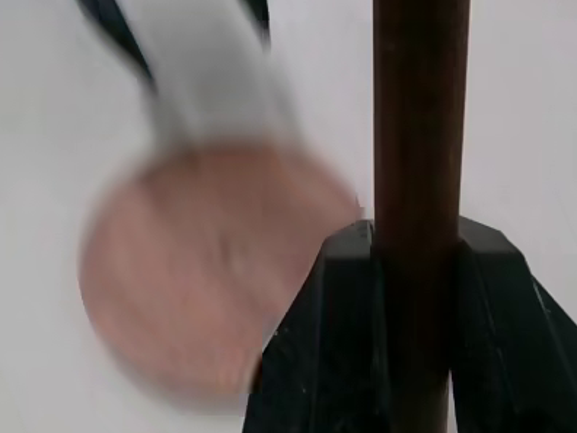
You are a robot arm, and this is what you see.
Do you have the wooden pole in sight? Return a boolean.
Answer: true
Pixel (414, 340) — depth? A rough figure will do.
Answer: 8cm
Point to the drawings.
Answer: No drawings in view, so I can't say.
Can you tell how far pixel (127, 180) is from the camera? A rough figure will do.
Answer: 31cm
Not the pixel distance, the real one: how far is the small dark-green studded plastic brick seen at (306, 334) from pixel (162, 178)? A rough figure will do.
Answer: I can't tell, because I don't see any small dark-green studded plastic brick.
